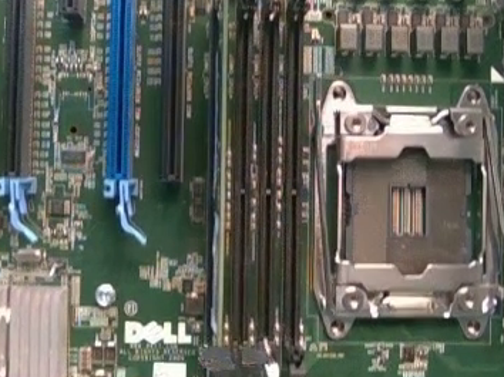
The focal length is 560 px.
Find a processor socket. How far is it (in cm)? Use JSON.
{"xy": [407, 215], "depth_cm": 22.9}
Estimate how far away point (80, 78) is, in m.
0.230
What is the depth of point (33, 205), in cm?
22.7
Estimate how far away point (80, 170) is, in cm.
22.8
